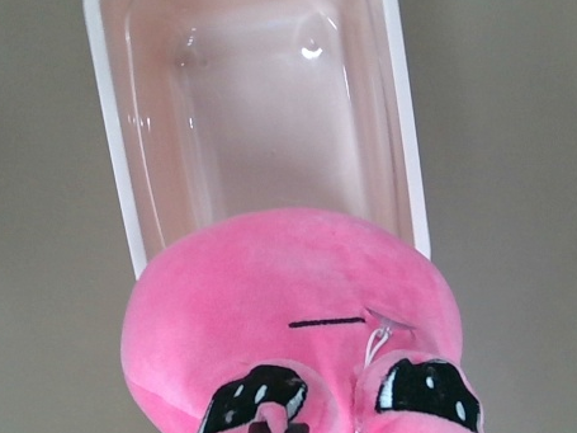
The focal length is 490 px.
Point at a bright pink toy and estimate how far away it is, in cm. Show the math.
Pixel: (278, 316)
Edge pixels: (125, 327), (459, 368)
Span in the image = √((459 - 125)² + (368 - 327)²) = 337 px
Physical span ≈ 14.9 cm
Distance from the camera = focal length · physical span / span in the image = 490 · 14.9 / 337 = 21.7 cm
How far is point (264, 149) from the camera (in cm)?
51.6
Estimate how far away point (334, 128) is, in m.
0.513
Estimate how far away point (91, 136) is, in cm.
51.6
